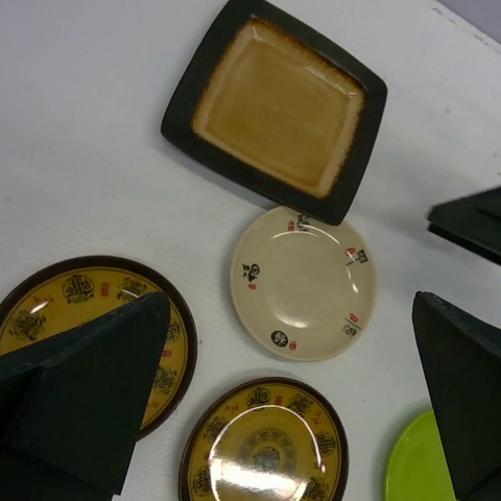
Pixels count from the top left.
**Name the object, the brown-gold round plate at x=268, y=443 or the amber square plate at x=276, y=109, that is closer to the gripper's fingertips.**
brown-gold round plate

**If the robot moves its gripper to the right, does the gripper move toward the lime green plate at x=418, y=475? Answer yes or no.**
yes

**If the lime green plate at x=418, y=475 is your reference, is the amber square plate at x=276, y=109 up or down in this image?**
up

